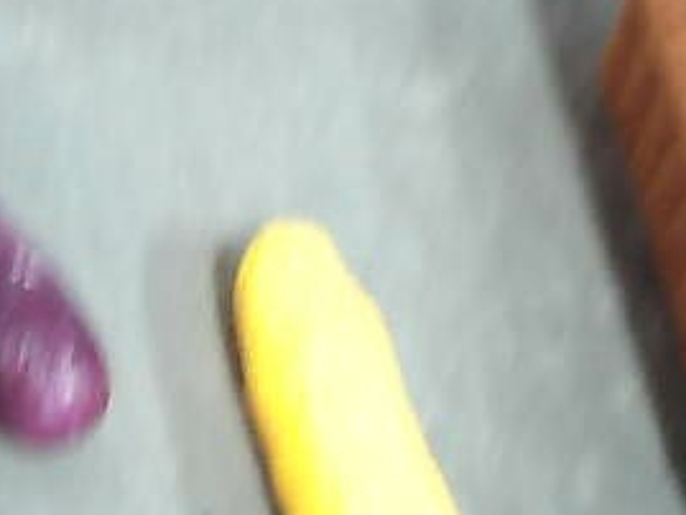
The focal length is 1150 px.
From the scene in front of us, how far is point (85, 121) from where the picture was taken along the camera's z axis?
1.192ft

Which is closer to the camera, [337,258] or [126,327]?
[126,327]

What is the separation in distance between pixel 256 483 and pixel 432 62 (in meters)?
0.194

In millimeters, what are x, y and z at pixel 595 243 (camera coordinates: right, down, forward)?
(95, -4, 462)

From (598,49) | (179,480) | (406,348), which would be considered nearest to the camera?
(179,480)

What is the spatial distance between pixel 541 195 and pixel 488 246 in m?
0.040

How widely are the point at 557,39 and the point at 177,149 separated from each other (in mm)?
198

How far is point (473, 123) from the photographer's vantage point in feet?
1.500

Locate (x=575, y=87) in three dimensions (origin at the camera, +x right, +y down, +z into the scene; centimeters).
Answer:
(9.3, -6.8, 49.8)

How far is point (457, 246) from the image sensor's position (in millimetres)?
425

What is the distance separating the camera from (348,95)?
1.407 feet

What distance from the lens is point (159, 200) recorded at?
0.365m

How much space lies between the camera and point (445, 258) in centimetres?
41.9

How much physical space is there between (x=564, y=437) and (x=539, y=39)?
175mm

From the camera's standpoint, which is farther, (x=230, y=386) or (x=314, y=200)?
(x=314, y=200)

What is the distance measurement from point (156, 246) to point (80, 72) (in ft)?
0.206

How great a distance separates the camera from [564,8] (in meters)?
0.518

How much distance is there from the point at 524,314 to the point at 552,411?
3.7 centimetres

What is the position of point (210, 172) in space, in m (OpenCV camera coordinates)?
(-0.043, -0.028, 0.381)

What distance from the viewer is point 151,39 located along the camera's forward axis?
392mm

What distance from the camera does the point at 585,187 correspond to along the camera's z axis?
0.473m

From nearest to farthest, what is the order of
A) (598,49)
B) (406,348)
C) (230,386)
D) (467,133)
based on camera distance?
(230,386) → (406,348) → (467,133) → (598,49)

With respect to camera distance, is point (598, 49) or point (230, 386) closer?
point (230, 386)
